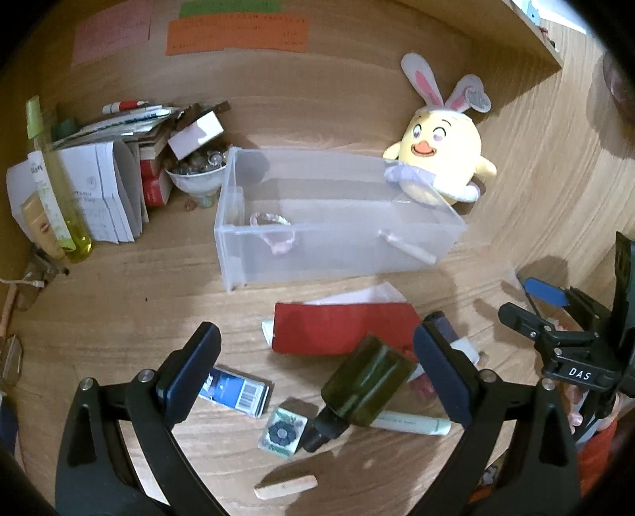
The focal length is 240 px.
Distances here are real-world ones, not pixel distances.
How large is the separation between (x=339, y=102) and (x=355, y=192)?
0.16m

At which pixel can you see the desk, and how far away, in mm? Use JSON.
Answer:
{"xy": [119, 302], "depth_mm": 186}

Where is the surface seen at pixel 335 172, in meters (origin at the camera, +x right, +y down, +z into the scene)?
(0.025, -0.118, 0.330)

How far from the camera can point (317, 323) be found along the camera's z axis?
18.6 centimetres

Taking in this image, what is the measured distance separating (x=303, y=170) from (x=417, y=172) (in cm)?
17.0

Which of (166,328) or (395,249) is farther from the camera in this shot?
(395,249)

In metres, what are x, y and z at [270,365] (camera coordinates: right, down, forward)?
(-0.038, 0.088, 0.180)

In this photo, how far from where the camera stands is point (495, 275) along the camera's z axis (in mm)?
303

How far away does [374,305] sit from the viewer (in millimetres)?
208

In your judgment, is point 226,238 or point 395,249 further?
point 395,249

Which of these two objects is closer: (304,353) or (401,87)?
(304,353)

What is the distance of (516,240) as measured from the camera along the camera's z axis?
309 millimetres

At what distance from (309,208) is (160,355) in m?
0.26

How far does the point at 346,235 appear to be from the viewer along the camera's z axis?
0.20 metres

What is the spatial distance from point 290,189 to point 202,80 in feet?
0.73

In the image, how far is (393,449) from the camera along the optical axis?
0.455 ft

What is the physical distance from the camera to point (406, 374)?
0.403 ft

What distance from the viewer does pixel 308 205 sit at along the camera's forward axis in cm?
34.3
